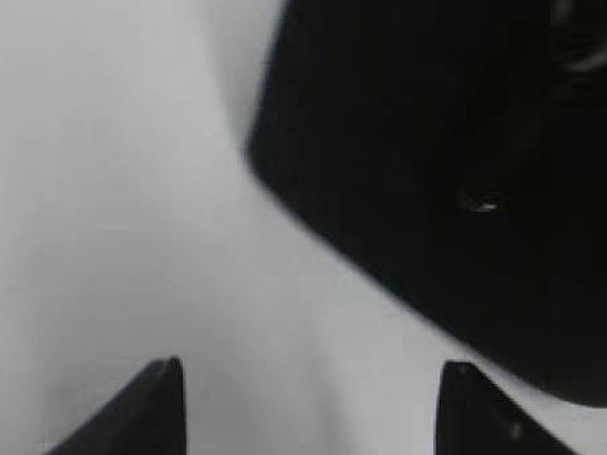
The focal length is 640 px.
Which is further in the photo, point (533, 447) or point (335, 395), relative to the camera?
point (335, 395)

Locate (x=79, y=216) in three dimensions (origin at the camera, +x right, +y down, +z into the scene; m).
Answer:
(-0.085, -0.004, 0.245)

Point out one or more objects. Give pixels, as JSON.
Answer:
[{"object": "bag", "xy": [403, 122]}, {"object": "blurred metal ring", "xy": [597, 16]}]

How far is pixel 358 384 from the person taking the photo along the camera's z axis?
22.4 cm

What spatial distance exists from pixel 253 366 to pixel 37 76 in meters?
0.147

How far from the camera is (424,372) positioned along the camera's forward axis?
8.89 inches

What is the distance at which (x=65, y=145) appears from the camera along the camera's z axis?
0.835ft

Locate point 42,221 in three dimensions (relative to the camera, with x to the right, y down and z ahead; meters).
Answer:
(-0.099, -0.002, 0.245)

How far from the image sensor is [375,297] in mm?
234

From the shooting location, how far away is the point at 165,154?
0.253 metres

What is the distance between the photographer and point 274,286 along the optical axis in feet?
0.774

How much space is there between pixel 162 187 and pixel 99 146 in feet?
0.102

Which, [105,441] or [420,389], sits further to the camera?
[420,389]

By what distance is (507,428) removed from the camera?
0.300ft

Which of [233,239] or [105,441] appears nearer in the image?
[105,441]

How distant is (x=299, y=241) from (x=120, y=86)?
0.098 m

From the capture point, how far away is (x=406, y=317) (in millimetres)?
232

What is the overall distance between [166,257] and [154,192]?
0.087 feet
